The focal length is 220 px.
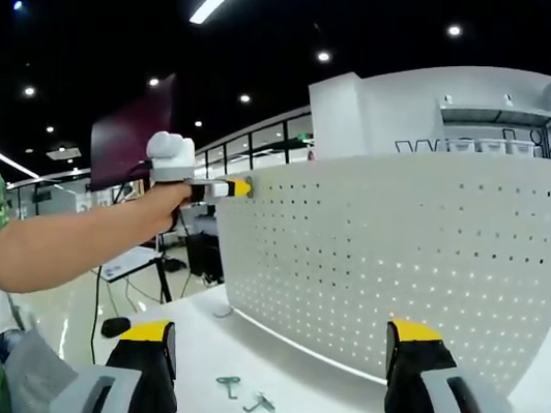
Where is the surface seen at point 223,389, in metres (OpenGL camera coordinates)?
(-0.096, -0.319, -0.276)

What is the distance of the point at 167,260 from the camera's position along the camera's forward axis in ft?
10.62

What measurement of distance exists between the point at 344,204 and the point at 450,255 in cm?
16.1

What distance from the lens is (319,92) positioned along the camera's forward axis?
2697 millimetres

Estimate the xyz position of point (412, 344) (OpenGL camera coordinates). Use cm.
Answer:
(5.7, -5.6, -6.4)

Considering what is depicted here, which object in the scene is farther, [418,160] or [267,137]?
[267,137]

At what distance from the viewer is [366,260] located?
27.9cm

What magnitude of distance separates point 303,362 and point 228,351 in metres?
0.17

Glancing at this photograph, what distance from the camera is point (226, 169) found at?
16.566 ft

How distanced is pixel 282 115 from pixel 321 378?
171.87 inches

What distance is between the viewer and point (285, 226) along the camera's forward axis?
38.3 centimetres

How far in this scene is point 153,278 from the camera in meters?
2.74

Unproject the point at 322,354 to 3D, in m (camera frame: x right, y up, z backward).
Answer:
(0.091, -0.287, -0.348)

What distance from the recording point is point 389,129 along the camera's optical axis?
7.687 ft

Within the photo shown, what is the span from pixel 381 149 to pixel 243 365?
2.73 meters

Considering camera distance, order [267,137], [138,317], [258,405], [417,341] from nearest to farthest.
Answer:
[417,341] < [258,405] < [138,317] < [267,137]

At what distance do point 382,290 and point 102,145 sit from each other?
1.12 metres

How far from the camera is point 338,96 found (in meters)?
2.50

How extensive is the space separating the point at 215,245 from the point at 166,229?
2386mm

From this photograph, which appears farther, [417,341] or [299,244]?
[299,244]

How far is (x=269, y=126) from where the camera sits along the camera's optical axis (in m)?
4.45

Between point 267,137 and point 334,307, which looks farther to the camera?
point 267,137

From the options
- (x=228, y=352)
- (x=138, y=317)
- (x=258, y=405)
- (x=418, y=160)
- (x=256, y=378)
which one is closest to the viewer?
(x=418, y=160)
